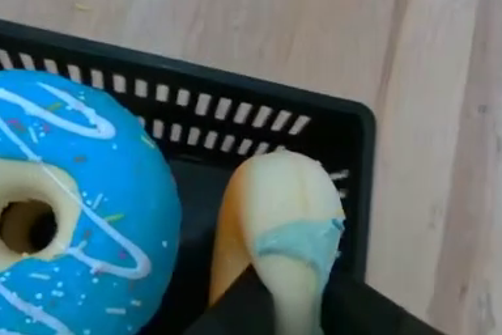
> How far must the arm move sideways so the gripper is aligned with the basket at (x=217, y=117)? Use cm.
left 2.2 cm
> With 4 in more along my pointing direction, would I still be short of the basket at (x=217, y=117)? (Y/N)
N
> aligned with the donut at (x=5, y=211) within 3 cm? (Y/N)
N
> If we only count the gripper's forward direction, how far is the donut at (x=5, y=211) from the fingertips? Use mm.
11 mm
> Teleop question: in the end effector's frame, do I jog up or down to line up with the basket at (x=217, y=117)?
up
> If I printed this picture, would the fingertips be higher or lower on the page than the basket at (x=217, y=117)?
lower
